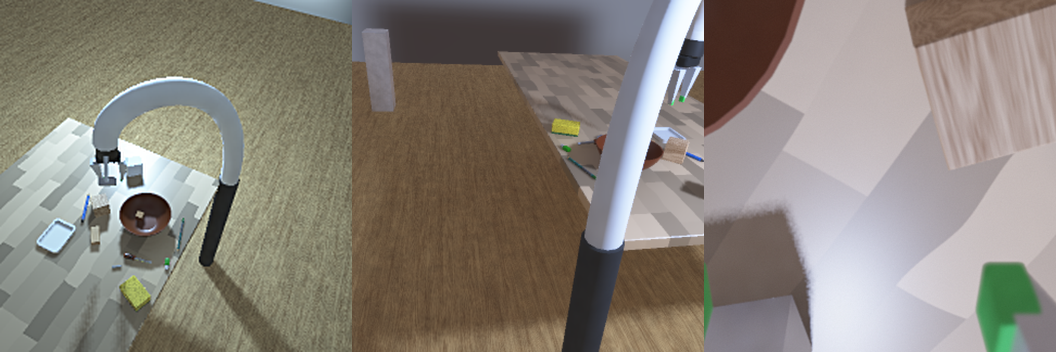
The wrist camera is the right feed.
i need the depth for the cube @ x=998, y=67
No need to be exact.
23 centimetres.

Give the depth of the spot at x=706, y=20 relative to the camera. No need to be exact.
26 centimetres.

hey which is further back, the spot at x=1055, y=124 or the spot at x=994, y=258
The spot at x=994, y=258.

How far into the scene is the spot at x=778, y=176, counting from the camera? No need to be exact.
32 centimetres.

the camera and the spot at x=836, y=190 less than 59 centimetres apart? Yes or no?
Yes.

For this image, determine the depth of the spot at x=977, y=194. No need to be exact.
33 centimetres.

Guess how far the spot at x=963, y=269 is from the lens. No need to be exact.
36 centimetres.

